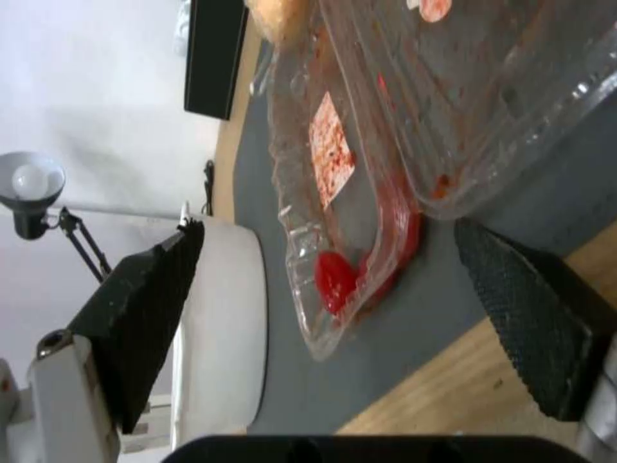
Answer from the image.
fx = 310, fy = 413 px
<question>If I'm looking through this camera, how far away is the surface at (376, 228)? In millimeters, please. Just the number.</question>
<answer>181</answer>
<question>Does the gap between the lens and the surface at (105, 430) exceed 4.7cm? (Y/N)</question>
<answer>Y</answer>
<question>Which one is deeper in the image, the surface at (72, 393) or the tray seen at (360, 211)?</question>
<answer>tray seen at (360, 211)</answer>
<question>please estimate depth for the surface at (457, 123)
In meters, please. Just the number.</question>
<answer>0.140</answer>
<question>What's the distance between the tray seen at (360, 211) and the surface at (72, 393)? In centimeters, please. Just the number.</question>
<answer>16.3</answer>
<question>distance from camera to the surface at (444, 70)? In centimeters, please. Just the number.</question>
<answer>14.6</answer>
